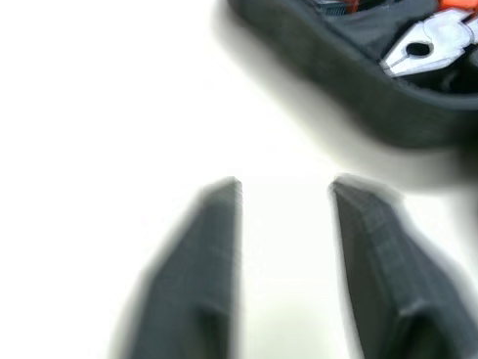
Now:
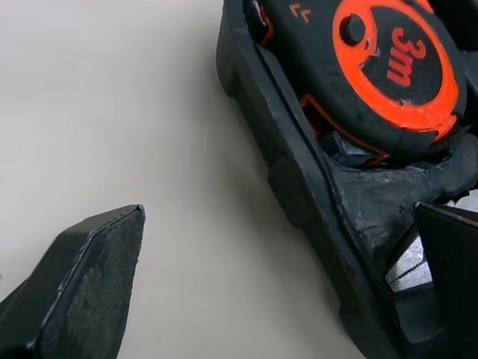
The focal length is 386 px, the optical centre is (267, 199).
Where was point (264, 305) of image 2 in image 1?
[304, 144]
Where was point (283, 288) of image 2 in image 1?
[316, 132]
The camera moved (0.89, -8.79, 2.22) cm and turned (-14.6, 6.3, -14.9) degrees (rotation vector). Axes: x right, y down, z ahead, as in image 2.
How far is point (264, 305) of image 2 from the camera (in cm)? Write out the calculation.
Match in image 1: (304, 144)
Lens distortion: small
Corrected for the turn = (304, 144) rotated by (14.6, -6.3, 14.9) degrees = (290, 46)
Parallax in y = 46 - 305 = -259 px
Pixels from centre = 46 - 199 = -153 px
Depth = (focal length * move down - pixels from centre * move ahead) / parallax = (386 * (-8.79) - (-153) * 2.22) / (-259) = (-3392.94 - (-339.66)) / (-259) = -3053.28 / (-259) = 11.8 cm
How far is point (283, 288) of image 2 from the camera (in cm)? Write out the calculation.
Match in image 1: (316, 132)
Lens distortion: small
Corrected for the turn = (316, 132) rotated by (14.6, -6.3, 14.9) degrees = (306, 37)
Parallax in y = 37 - 288 = -251 px
Pixels from centre = 37 - 199 = -162 px
Depth = (focal length * move down - pixels from centre * move ahead) / parallax = (386 * (-8.79) - (-162) * 2.22) / (-251) = (-3392.94 - (-359.64)) / (-251) = -3033.3 / (-251) = 12.1 cm
